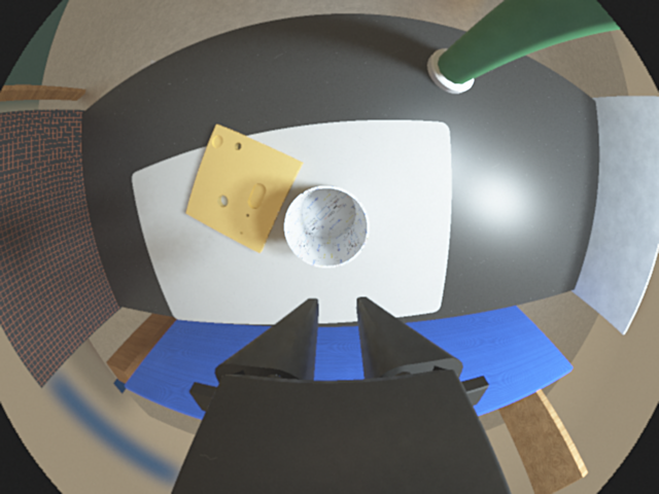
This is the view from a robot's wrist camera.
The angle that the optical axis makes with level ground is 70 deg.
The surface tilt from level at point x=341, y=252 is 86 deg.
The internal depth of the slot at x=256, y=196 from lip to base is 0.011 m.
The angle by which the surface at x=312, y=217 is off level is 0 deg.
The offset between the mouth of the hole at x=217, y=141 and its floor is 0.005 m.
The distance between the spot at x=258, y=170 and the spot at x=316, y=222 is 0.137 m.
